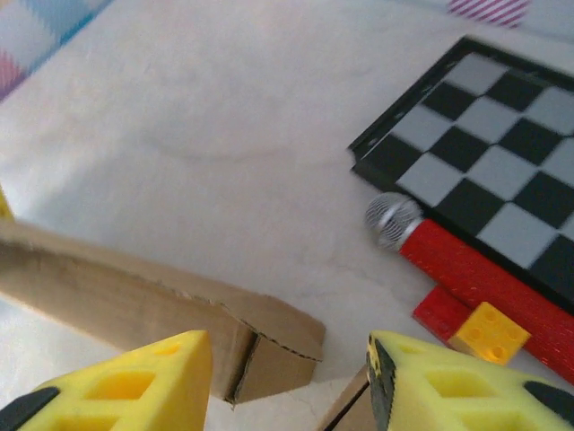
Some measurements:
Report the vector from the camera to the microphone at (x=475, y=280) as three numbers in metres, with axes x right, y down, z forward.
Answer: (0.146, 0.048, 0.265)
